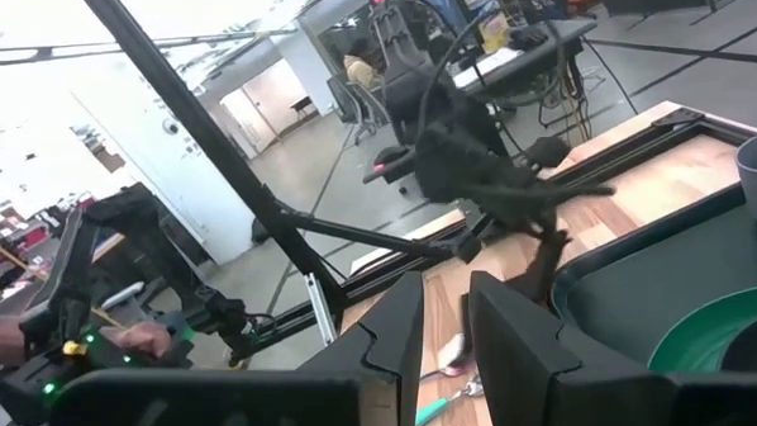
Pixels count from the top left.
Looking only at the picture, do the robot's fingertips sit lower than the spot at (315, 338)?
No.
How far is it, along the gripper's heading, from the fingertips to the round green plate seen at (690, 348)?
The approach-axis offset between the TCP and the round green plate seen at (690, 348) is 220 millimetres.
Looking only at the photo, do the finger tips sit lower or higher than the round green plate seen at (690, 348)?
In the photo, the finger tips appear higher than the round green plate seen at (690, 348).
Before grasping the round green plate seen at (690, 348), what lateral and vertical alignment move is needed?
For the TCP to aim directly at the round green plate seen at (690, 348), the required in-plane correction is 256 millimetres to the right and 194 millimetres down.
